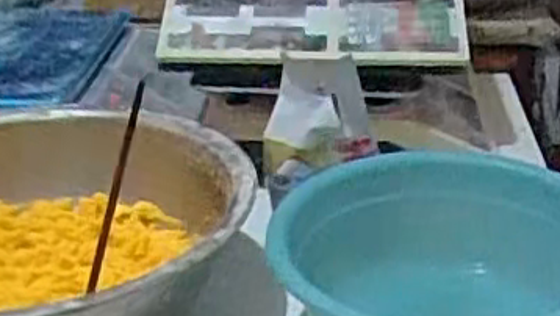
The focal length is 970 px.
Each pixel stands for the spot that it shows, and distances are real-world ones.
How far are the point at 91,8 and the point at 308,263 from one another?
617mm

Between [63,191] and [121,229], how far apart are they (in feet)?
0.345

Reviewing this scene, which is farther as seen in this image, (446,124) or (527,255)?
(446,124)

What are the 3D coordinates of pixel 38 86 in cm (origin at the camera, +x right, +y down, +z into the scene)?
(-25.6, -7.6, 103.9)

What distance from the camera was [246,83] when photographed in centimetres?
99.4

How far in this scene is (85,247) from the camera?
2.981 feet

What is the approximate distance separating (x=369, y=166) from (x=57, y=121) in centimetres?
31.2

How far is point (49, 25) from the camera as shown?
122.0cm

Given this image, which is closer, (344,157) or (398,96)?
(344,157)

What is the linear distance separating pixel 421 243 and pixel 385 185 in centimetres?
6.0

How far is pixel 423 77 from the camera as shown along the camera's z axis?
993mm

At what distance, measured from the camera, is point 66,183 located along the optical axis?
0.997 meters

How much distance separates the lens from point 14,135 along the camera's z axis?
0.953 meters

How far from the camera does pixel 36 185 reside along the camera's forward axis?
3.263 feet

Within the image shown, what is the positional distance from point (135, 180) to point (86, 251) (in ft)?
0.269

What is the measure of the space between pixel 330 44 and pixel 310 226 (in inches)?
9.12

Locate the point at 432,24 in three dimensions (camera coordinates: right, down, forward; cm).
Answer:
(16.0, -14.0, 100.7)

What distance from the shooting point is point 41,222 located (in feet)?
3.075

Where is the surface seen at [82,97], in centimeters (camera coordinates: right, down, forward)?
(-21.2, -6.5, 104.9)

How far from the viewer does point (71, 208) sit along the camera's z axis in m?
0.948

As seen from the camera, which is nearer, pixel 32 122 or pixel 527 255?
pixel 527 255
